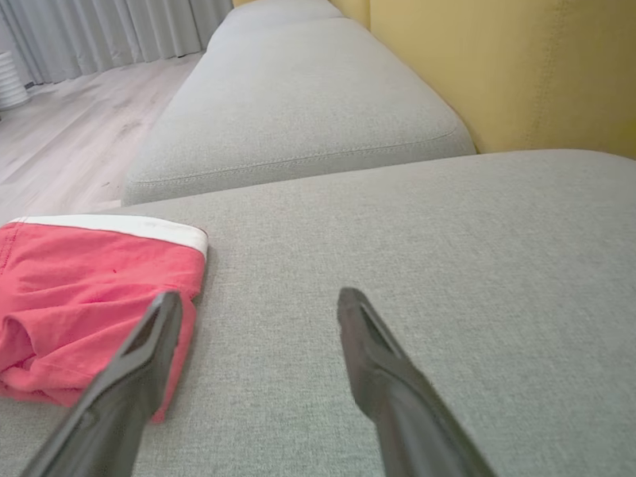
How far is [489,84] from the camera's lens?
61.0 centimetres

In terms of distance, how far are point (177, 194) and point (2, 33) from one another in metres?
3.668

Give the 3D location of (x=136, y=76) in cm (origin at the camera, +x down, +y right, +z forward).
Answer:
(-124.4, -137.6, 289.6)

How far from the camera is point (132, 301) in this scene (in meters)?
0.219

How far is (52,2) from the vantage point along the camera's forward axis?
2998 mm

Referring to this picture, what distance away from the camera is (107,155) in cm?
162.1

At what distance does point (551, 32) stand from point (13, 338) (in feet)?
1.996

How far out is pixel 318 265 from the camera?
11.76 inches

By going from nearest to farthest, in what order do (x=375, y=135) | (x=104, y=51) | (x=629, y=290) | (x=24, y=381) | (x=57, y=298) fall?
1. (x=24, y=381)
2. (x=57, y=298)
3. (x=629, y=290)
4. (x=375, y=135)
5. (x=104, y=51)

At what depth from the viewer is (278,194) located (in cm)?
41.4

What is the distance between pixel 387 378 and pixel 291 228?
26.9 cm

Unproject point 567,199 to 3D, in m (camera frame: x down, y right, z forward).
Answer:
(-0.031, 0.205, 0.361)

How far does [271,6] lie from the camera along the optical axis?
1928 millimetres

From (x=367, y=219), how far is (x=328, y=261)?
0.067 meters

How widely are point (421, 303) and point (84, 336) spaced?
208 millimetres

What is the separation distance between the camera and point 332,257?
0.305m

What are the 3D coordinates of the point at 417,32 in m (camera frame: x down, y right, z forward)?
(-0.443, 0.209, 0.921)

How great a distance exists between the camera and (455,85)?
28.41 inches

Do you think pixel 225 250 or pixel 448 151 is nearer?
pixel 225 250

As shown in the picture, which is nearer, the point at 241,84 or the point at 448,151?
the point at 448,151

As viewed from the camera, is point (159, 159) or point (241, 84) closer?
point (159, 159)

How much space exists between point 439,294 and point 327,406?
0.110 m

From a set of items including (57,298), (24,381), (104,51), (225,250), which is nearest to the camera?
(24,381)
